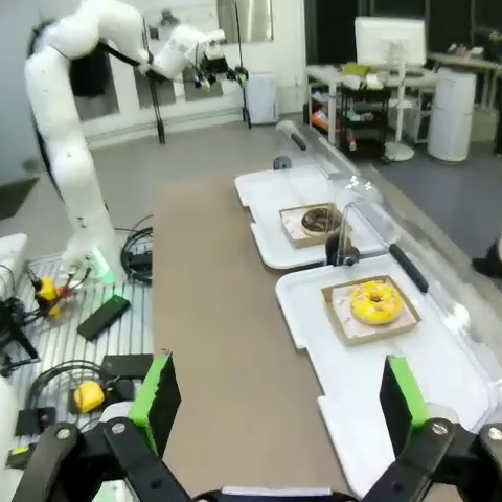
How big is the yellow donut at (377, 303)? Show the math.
Real size ≈ 9.2 cm
Edge pixels: (351, 302), (402, 302)
Size in pixels = 402 - 351 = 51 px
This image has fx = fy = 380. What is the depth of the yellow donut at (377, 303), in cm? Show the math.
Distance from the camera = focal length · real size / size in pixels = 380 · 9.2 / 51 = 68.5 cm
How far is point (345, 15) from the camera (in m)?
3.683
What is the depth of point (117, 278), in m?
1.026
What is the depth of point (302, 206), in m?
0.935
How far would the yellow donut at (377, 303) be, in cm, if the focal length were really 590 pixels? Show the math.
Distance from the camera = focal length · real size / size in pixels = 590 · 9.2 / 51 = 106.4 cm
